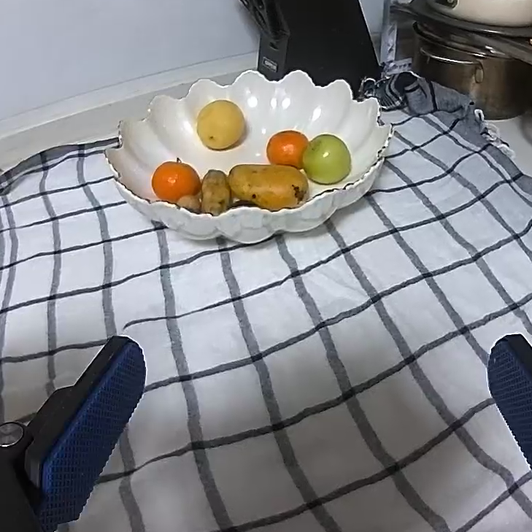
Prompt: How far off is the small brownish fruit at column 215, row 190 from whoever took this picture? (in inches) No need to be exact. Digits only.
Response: 16

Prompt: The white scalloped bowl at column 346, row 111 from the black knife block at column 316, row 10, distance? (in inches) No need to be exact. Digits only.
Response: 5

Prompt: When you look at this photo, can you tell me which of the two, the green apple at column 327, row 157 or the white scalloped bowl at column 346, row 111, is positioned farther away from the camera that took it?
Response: white scalloped bowl

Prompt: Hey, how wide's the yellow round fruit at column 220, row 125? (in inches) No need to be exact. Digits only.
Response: 2

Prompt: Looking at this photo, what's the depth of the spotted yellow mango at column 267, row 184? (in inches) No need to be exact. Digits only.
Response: 16

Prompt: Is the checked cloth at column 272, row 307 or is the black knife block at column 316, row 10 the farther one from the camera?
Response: black knife block

